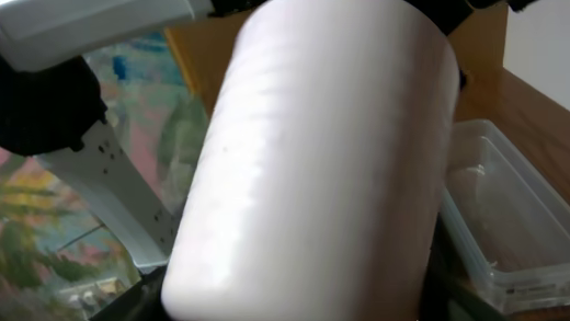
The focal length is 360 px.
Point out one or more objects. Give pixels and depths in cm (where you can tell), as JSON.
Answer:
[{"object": "clear tub", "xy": [511, 232]}, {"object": "cup", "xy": [314, 157], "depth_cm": 7.1}]

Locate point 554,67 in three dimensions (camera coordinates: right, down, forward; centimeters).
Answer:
(57.9, -20.1, 73.8)

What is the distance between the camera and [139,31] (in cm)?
25.8

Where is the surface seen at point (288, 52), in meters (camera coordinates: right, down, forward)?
(0.001, -0.023, 0.077)

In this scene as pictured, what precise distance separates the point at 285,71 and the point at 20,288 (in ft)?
5.41

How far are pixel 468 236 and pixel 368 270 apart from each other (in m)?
0.45

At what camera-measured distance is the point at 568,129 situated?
68.0cm

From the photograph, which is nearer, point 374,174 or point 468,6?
point 374,174

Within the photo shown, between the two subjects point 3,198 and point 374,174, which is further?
point 3,198

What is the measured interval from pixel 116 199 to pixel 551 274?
48.5 centimetres

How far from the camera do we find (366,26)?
74mm

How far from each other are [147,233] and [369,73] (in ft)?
1.31

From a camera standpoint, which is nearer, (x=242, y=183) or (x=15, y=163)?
(x=242, y=183)

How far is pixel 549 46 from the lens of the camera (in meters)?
0.74

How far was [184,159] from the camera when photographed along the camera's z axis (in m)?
1.09

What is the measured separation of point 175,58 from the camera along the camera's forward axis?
903 millimetres

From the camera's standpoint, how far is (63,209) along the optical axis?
1133 millimetres

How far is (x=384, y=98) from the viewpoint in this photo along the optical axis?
0.236ft
